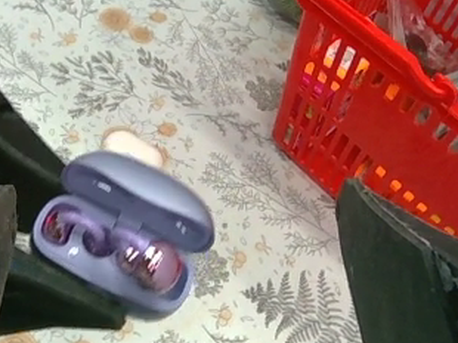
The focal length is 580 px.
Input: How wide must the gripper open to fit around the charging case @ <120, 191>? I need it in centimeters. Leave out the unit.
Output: 5.9
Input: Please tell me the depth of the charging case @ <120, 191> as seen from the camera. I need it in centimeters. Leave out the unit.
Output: 21.3
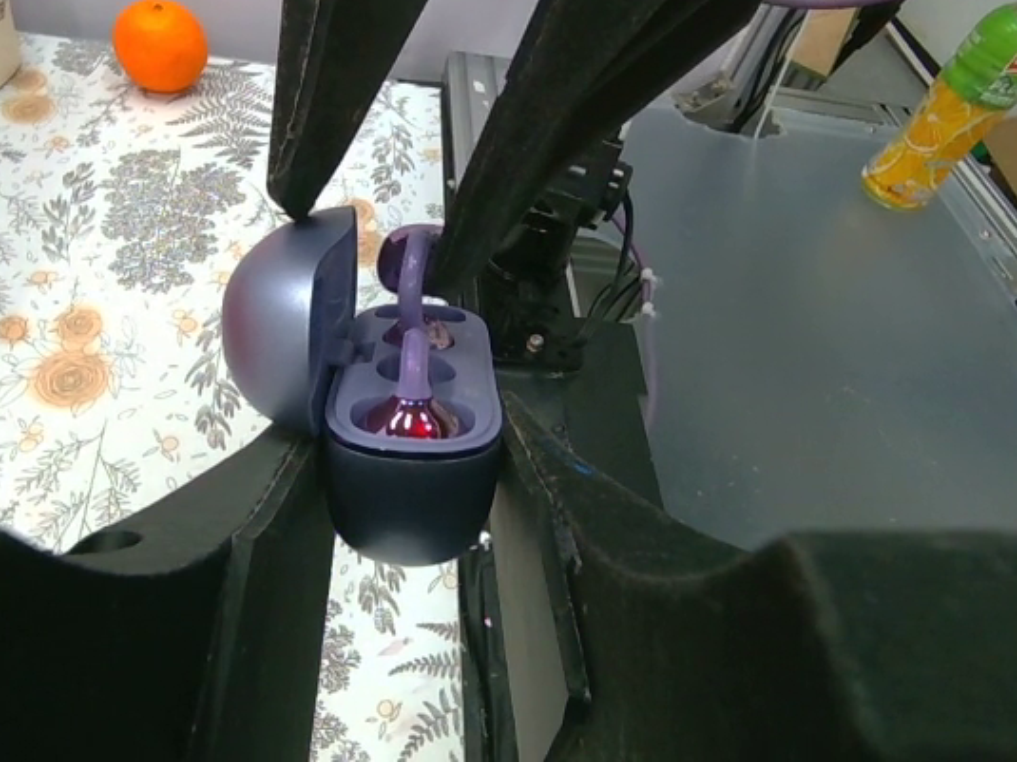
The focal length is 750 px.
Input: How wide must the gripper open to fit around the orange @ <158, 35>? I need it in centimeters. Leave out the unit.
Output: 7.1
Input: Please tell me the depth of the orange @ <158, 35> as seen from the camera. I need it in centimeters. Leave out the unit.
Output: 60.4
